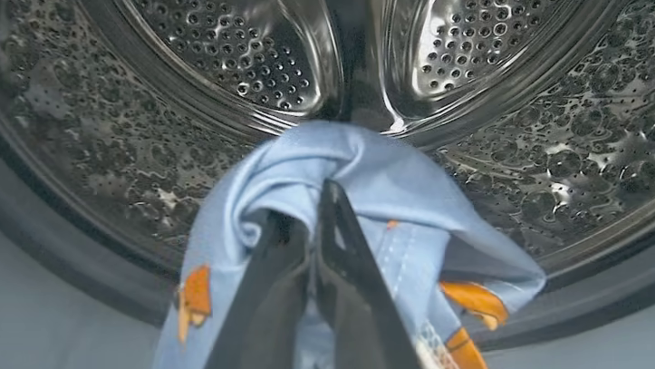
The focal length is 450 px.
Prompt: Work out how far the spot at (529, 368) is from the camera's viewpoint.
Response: 0.197 m

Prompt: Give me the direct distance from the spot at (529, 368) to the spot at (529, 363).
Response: 0.002 m

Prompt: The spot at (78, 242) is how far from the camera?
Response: 0.208 m

